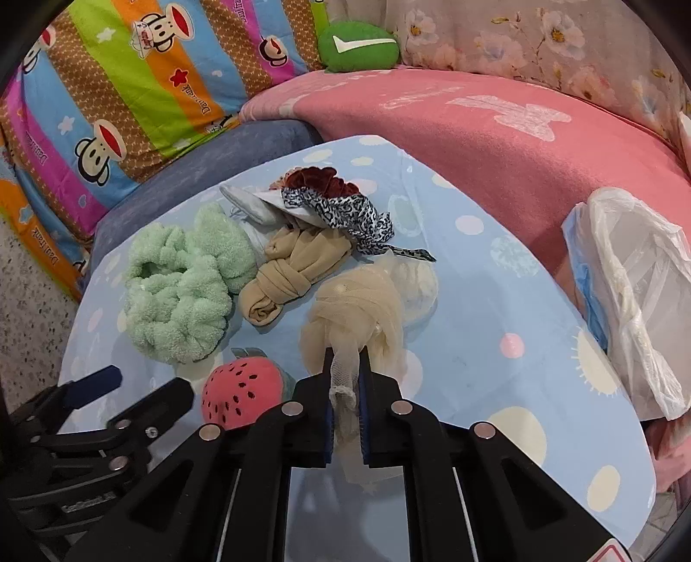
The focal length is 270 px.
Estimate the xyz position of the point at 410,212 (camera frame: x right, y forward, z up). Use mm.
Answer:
(65, 262, 80)

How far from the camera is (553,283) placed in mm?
177

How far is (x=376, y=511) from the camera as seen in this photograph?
11.4 cm

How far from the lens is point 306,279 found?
0.20 metres

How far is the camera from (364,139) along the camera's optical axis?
0.42m

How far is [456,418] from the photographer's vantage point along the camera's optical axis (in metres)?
0.14

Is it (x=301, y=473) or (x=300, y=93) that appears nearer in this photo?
(x=301, y=473)

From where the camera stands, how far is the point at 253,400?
13.7cm

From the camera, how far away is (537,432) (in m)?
0.12

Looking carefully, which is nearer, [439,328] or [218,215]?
[439,328]

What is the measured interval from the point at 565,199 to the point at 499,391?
0.30 metres

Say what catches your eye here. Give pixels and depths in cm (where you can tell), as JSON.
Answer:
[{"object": "monkey-print quilt", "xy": [129, 95]}, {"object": "green plush", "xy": [358, 45]}, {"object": "pink blanket", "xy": [496, 142], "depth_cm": 29.9}, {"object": "dark red scrunchie", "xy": [328, 181], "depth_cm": 21.0}, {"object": "blue-grey cushion", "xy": [224, 155], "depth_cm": 59.9}, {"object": "white plastic bag", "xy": [635, 294]}]

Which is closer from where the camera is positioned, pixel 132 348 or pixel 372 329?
pixel 372 329

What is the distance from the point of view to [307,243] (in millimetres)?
210

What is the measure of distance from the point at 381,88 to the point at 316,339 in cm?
66.8

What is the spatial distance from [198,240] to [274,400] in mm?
157

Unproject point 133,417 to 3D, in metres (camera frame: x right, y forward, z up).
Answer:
(-0.088, 0.075, -0.052)

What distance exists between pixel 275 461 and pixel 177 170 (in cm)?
89.7
